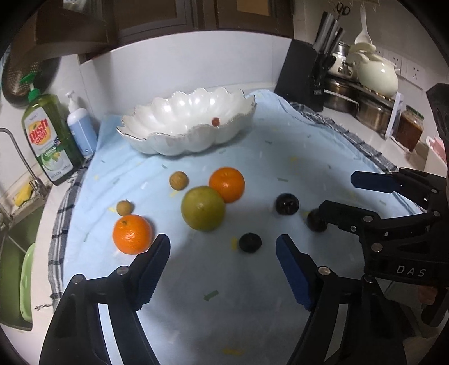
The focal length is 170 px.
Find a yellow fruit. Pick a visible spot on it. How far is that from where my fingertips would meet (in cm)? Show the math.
Where the fingertips would meet: pixel (222, 235), depth ≈ 13.1 cm
Yellow fruit: pixel (203, 208), depth ≈ 16.9 cm
Ahead = object depth − fingertip depth = 16.9 − 13.1 = 3.8 cm
Right of the fingertips ≈ -1.8 cm
Down from the fingertips ≈ -1.7 cm
Distance = √(ahead² + right² + down²) = √(3.8² + (-1.8)² + (-1.7)²) = 4.5 cm
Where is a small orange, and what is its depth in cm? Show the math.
Location: (226, 180)
Edge pixels: (216, 170), (241, 196)
Span in the image = √((241 − 216)² + (196 − 170)²) = 36 px
Actual span ≈ 4.3 cm
Depth = focal length × actual span / span in the image = 170 × 4.3 / 36 = 20.3 cm
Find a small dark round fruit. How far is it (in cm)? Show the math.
Location: (250, 242)
Edge pixels: (242, 250), (257, 235)
Span in the image = √((257 − 242)² + (250 − 235)²) = 21 px
Actual span ≈ 2.1 cm
Depth = focal length × actual span / span in the image = 170 × 2.1 / 21 = 17.0 cm
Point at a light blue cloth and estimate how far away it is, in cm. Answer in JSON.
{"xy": [254, 322], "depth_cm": 11.5}
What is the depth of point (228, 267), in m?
0.16
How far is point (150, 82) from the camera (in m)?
0.36
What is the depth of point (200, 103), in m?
0.41
